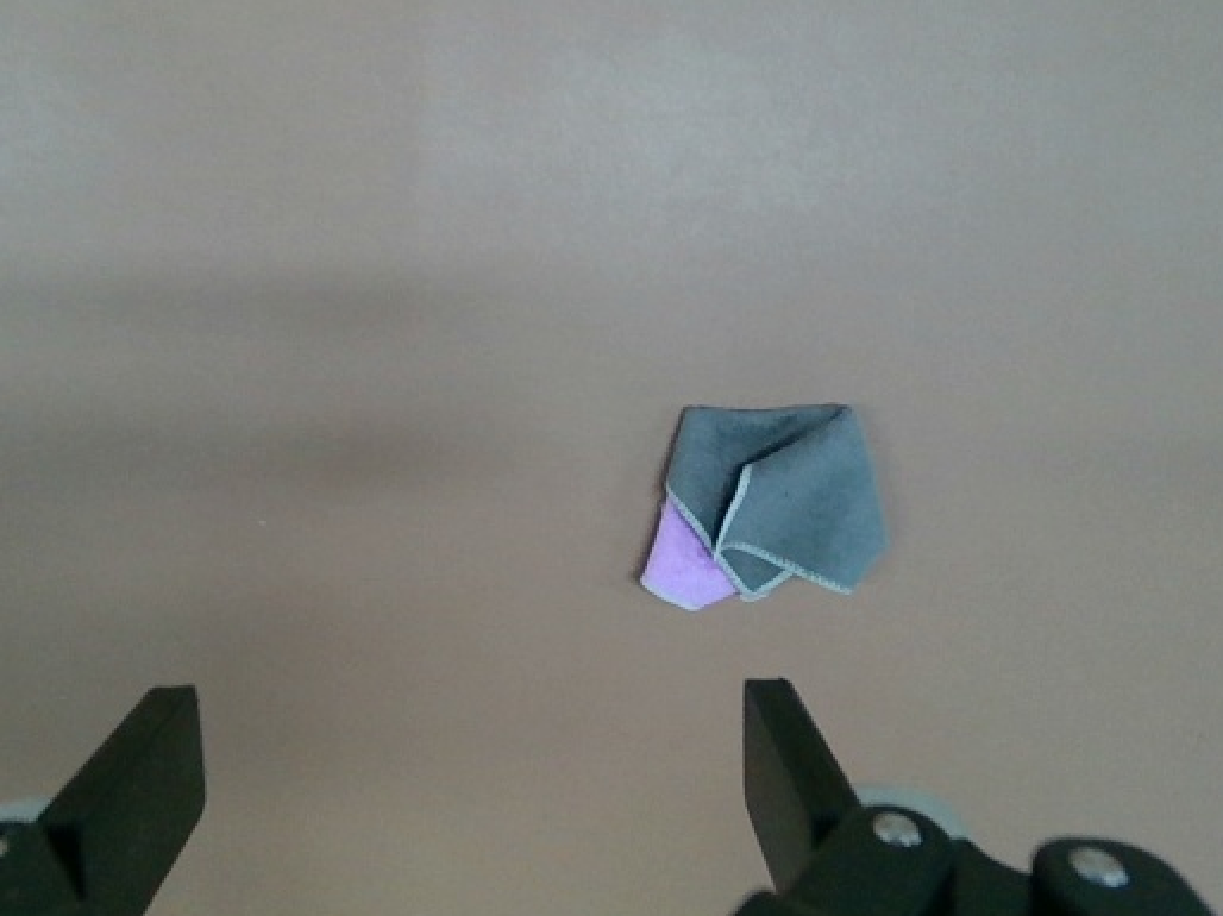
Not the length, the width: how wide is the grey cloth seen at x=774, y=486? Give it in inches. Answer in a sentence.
The physical width of the grey cloth seen at x=774, y=486 comes out to 5.2in.
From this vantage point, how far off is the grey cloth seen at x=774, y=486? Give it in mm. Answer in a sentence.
The z-distance from the camera to the grey cloth seen at x=774, y=486 is 561mm.
